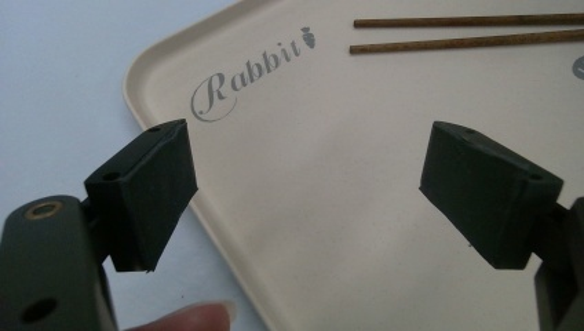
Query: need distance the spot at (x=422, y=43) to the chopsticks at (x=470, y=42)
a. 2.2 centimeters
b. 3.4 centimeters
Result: b
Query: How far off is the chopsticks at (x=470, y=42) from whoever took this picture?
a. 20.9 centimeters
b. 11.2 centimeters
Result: a
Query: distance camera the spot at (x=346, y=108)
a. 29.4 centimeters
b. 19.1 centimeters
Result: b
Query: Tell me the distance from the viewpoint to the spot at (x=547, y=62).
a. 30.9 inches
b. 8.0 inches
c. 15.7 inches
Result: b
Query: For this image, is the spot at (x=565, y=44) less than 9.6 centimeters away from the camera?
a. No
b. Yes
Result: a
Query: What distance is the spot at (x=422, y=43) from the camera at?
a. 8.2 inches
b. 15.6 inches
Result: a
